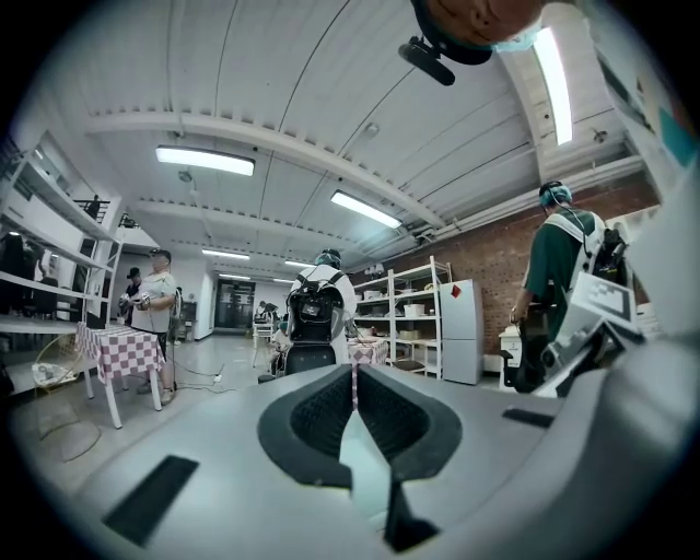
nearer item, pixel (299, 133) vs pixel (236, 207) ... pixel (299, 133)
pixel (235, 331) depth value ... 480 cm
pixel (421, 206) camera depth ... 261 cm
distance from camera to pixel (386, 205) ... 273 cm
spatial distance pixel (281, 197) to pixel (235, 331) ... 481 cm
